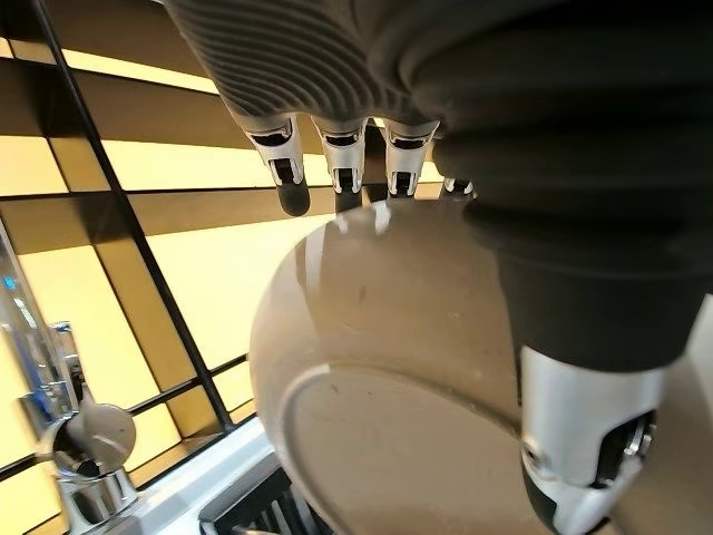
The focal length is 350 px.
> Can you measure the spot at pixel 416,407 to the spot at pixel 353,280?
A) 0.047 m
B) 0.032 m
A
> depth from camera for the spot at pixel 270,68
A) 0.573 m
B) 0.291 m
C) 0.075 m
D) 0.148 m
C
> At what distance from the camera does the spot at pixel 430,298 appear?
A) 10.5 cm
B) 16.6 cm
A
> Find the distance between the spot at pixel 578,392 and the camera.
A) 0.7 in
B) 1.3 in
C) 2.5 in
C
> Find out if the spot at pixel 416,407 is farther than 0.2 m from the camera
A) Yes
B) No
B
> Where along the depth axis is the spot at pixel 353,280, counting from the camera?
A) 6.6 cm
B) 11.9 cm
B
